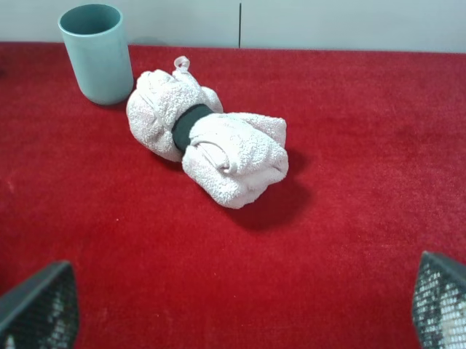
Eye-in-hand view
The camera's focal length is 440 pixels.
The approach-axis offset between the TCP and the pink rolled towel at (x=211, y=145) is 29.7cm.
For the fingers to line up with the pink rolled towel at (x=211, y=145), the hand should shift 1.5cm left.
